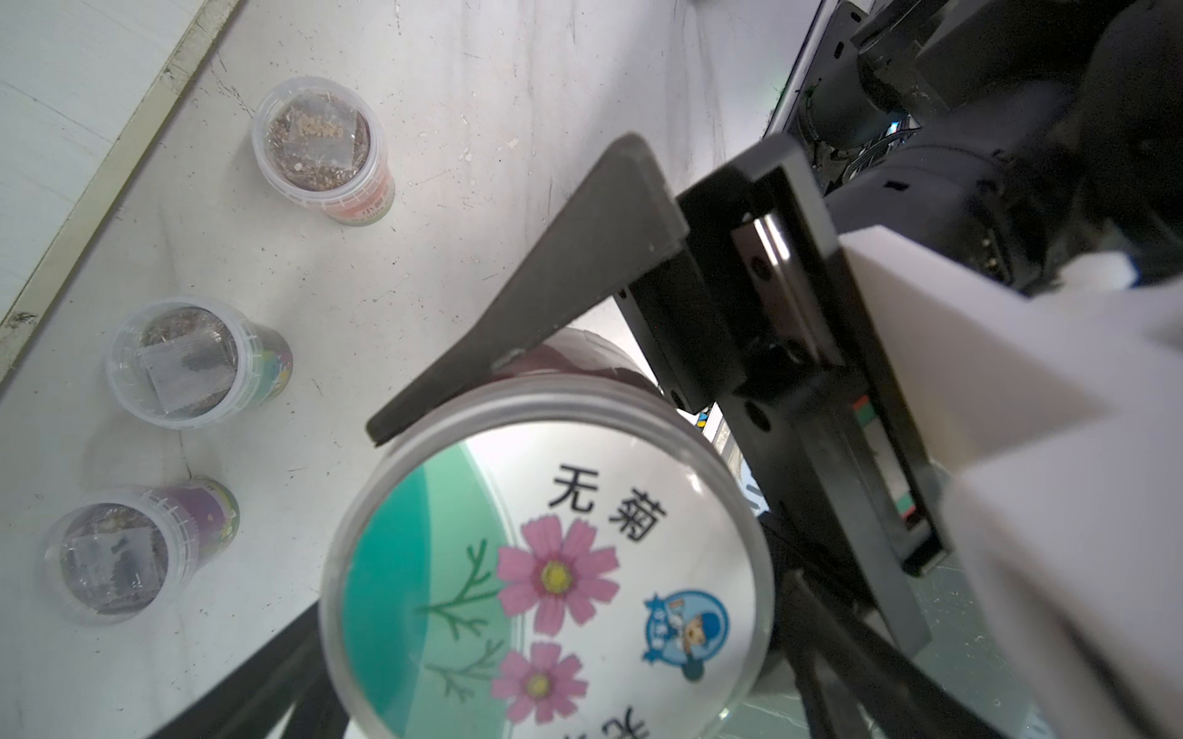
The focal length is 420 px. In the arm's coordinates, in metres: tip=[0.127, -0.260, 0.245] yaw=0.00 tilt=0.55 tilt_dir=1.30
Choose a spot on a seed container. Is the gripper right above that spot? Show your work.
Seed container: at (543, 575)
Going straight down, the gripper lands at: (582, 599)
Error right in the image ≈ -0.010 m
Error up in the image ≈ 0.014 m
Image right, in the arm's axes = (cos(yaw), sin(yaw)) = (cos(0.00), sin(0.00)) = (1.000, 0.000)
Image up, in the arm's axes = (-sin(yaw), cos(yaw)) = (0.000, 1.000)
Move = error right × image right + error up × image up = -0.010 × (1.000, 0.000) + 0.014 × (0.000, 1.000) = (-0.010, 0.014) m
New position = tip + move = (0.127, -0.260) + (-0.010, 0.014) = (0.117, -0.246) m
Length of the move = √((-0.010)² + 0.014²) = 0.017 m
Lined up (within 0.02 m)? 0.017 < 0.02, so yes
